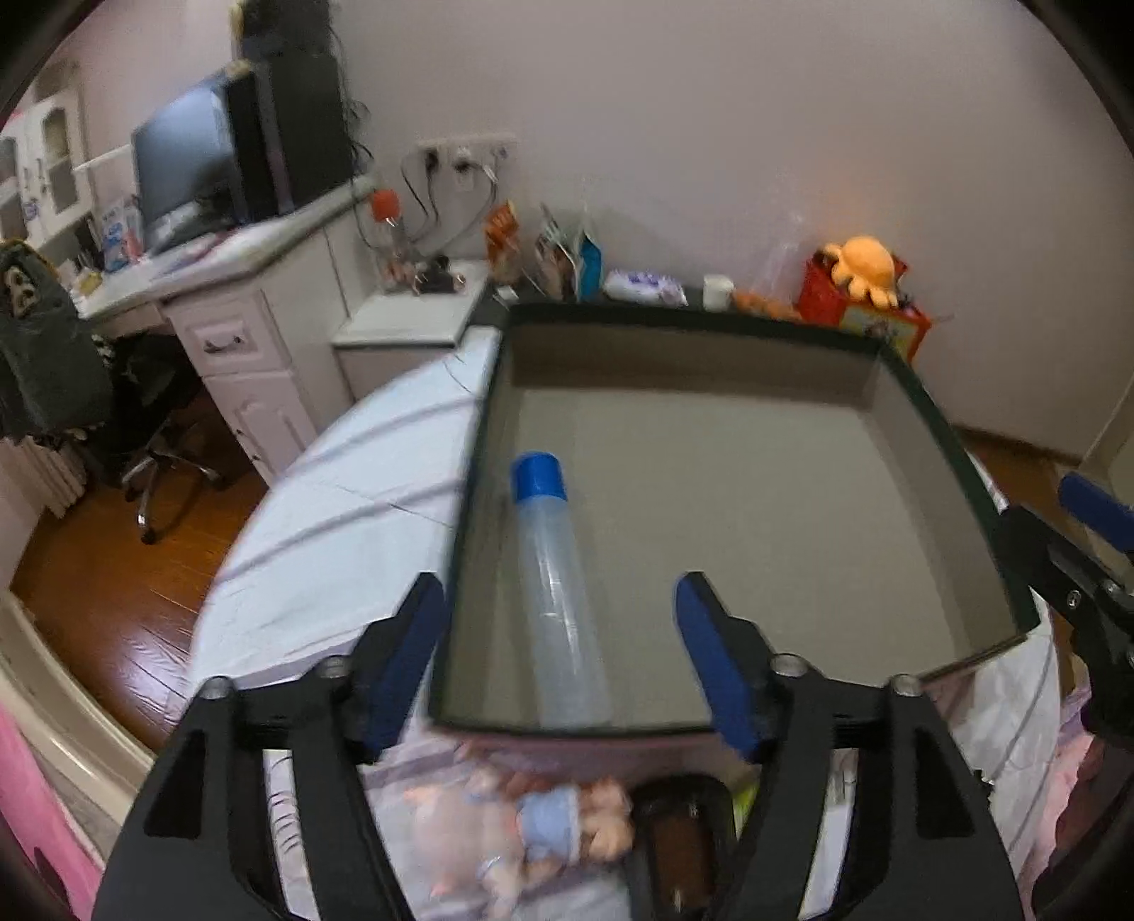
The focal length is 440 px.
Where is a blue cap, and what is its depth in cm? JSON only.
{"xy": [537, 475], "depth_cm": 20.3}
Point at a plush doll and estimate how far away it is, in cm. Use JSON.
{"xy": [497, 832], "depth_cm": 10.2}
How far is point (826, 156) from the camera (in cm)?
71.5
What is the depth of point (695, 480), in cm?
23.2
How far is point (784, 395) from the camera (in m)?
0.280
